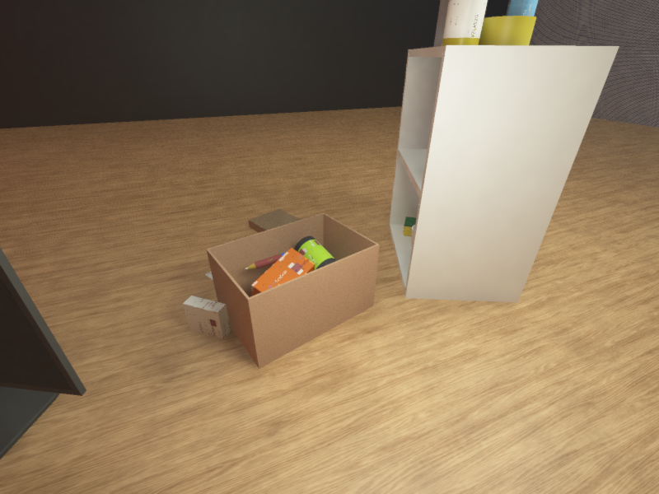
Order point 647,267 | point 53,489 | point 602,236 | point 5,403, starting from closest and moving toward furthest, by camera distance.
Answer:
point 53,489 < point 5,403 < point 647,267 < point 602,236

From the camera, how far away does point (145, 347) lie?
0.655 m

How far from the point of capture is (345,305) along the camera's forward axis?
69.9 centimetres

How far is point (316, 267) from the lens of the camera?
70.8 cm

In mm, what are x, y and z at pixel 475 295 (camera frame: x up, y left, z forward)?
(-119, -354, 779)

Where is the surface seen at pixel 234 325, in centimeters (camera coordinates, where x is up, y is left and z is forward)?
(-16.4, 19.8, 67.1)

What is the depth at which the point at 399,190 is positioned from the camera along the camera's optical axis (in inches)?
41.08

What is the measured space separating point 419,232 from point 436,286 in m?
0.155

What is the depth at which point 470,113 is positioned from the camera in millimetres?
573

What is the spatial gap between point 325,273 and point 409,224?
495 millimetres

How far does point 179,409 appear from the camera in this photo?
541 mm

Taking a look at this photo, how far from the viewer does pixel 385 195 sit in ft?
4.524

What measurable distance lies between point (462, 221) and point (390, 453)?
0.456 m

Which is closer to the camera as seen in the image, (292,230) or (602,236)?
(292,230)

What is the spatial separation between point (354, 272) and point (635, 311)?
68.1 centimetres

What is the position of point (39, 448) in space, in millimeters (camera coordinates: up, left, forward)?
(-305, 440, 487)

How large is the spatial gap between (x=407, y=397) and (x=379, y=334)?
0.492 ft

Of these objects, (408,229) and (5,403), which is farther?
(408,229)

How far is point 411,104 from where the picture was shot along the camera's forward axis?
35.93 inches

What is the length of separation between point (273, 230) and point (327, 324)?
24.6 centimetres

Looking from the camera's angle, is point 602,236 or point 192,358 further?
point 602,236

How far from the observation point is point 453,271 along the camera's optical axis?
2.448 feet

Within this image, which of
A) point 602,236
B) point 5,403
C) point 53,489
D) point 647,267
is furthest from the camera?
point 602,236
